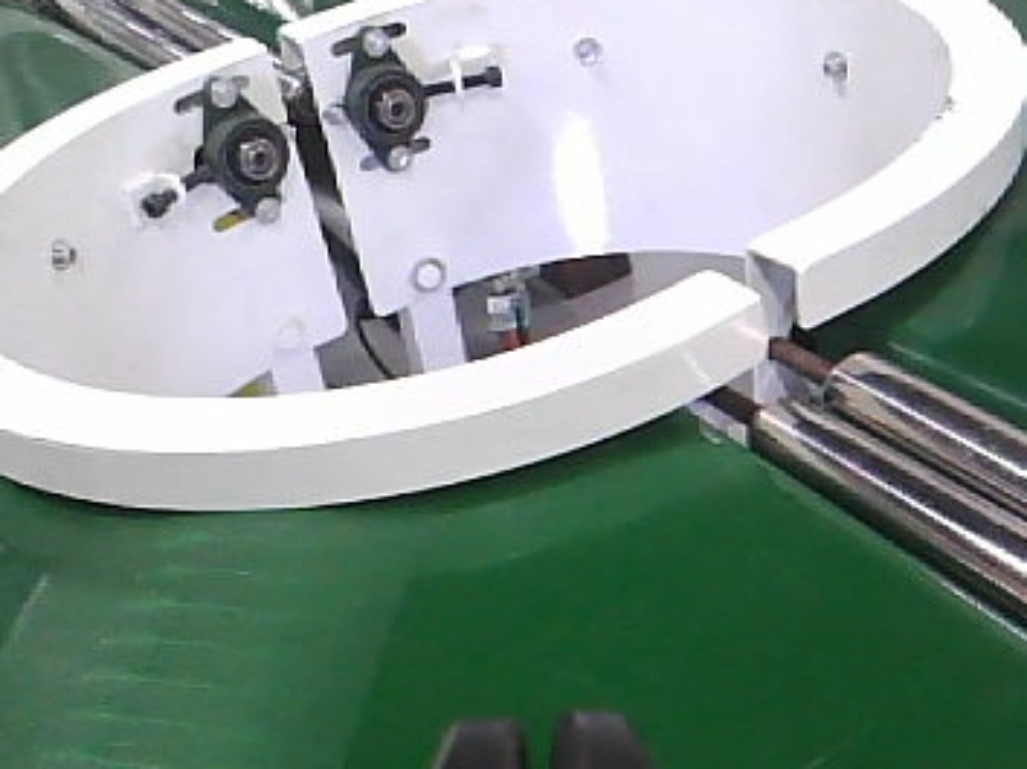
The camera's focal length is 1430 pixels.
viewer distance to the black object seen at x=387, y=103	41 inches
